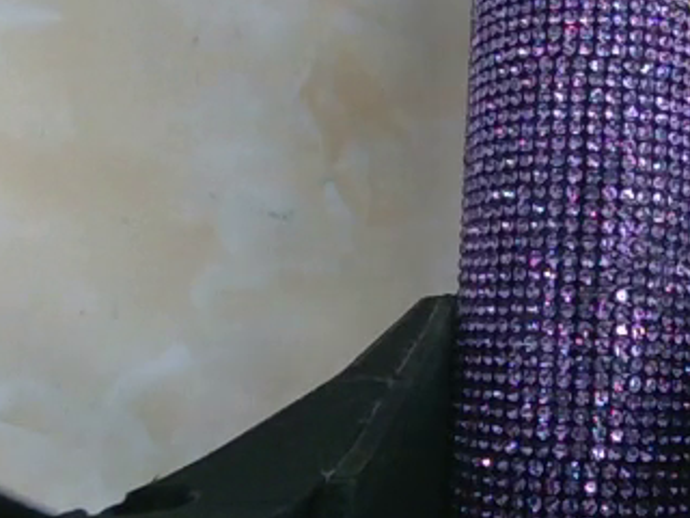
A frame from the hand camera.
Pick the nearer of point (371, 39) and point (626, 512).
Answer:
Point (626, 512)
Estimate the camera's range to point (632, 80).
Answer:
12.2 centimeters
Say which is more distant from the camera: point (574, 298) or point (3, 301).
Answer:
Point (3, 301)
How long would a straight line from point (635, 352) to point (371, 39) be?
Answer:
10.9 centimeters
